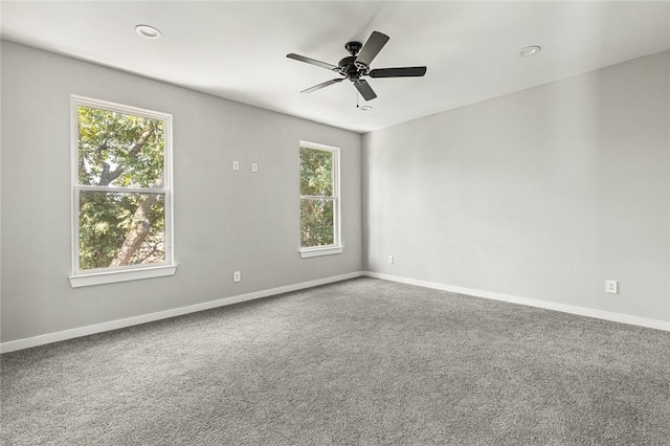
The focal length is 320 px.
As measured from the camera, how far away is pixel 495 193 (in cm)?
426

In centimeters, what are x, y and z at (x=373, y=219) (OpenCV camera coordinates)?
(69, -7, 583)

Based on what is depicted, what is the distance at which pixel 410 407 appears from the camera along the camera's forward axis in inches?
74.4

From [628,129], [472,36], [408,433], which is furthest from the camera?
[628,129]

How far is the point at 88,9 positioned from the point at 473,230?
461 centimetres

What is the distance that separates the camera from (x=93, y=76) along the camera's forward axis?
3.16 meters

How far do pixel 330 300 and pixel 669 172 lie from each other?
3.73 m

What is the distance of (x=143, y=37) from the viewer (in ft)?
8.90

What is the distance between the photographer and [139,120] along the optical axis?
11.6 feet

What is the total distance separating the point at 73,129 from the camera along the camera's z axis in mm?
3062

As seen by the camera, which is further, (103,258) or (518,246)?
(518,246)

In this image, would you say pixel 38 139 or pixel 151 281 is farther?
pixel 151 281

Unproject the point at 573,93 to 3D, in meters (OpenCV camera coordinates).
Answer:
(2.64, -1.43, 3.58)

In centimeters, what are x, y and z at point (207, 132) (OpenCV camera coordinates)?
(-157, -112, 399)

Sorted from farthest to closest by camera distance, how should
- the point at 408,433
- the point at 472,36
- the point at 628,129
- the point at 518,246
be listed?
the point at 518,246 > the point at 628,129 > the point at 472,36 > the point at 408,433

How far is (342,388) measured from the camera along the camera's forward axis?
82.7 inches

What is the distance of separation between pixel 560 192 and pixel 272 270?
3.73 meters

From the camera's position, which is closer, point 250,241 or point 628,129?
point 628,129

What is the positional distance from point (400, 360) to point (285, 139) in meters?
3.48

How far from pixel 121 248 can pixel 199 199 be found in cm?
96

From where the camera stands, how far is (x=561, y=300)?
3717mm

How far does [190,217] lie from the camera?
3828mm

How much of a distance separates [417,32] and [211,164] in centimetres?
272
